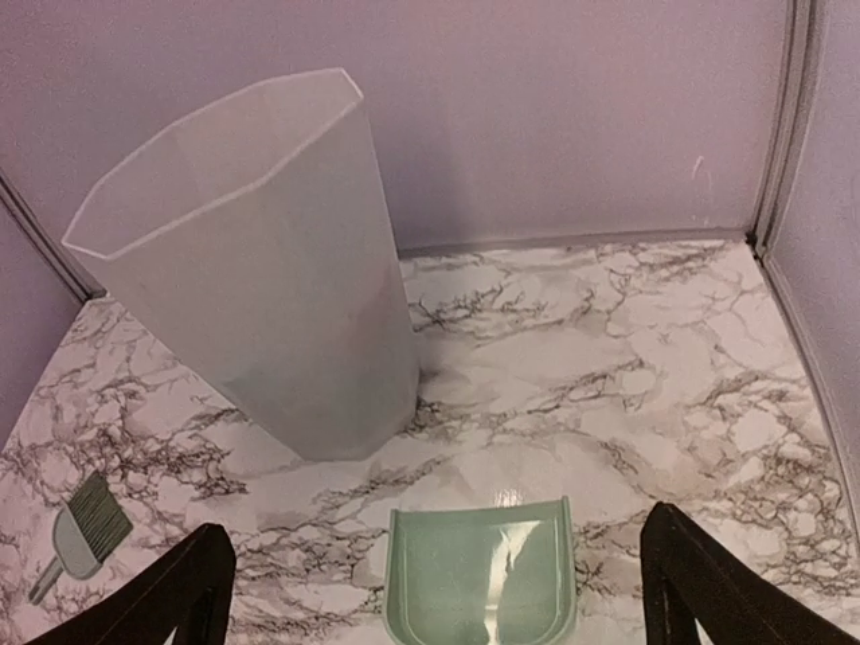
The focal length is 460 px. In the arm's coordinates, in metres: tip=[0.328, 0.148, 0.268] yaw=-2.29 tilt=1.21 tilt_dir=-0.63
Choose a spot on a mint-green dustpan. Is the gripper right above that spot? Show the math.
Mint-green dustpan: at (481, 577)
Where the gripper would land: (500, 629)
Gap right in the picture ≈ -0.012 m
Gap up in the picture ≈ 0.044 m
Picture right, in the arm's axes = (cos(yaw), sin(yaw)) = (cos(-2.29), sin(-2.29)) = (-0.659, -0.752)
Picture up, in the arm's axes = (-sin(yaw), cos(yaw)) = (0.752, -0.659)
Move = gap right · picture right + gap up · picture up = -0.012 · (-0.659, -0.752) + 0.044 · (0.752, -0.659) = (0.041, -0.020) m
New position = tip + move = (0.328, 0.148) + (0.041, -0.020) = (0.369, 0.128) m
Length of the move = √(0.041² + (-0.020)²) = 0.046 m
Lined up (within 0.02 m)? 0.046 ≥ 0.02, so no
